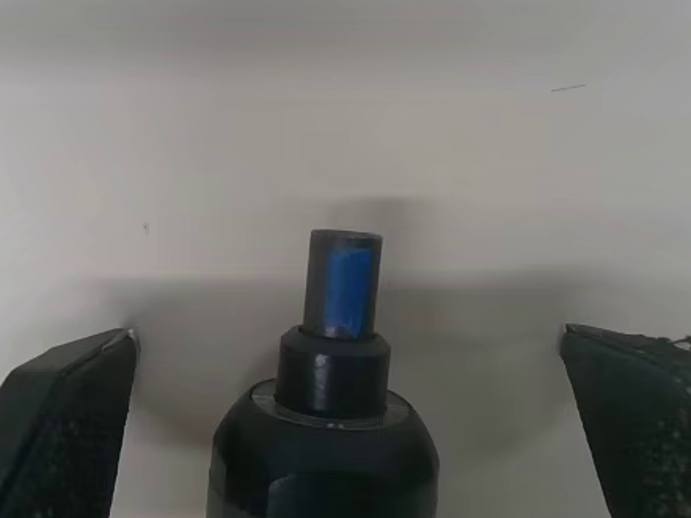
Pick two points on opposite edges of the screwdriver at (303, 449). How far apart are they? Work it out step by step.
Physical size ≈ 3.1 cm
Edges: (212, 443), (436, 460)
Apparent size = √((436 - 212)² + (460 - 443)²) = 225 px
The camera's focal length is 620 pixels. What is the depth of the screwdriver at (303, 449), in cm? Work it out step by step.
Depth = focal length × physical size / apparent size = 620 × 3.1 / 225 = 8.5 cm
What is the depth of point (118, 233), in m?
0.101
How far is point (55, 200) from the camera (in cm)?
10.0
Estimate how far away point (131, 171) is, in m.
0.099
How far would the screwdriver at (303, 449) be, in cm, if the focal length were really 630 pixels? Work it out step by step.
Depth = focal length × physical size / apparent size = 630 × 3.1 / 225 = 8.7 cm
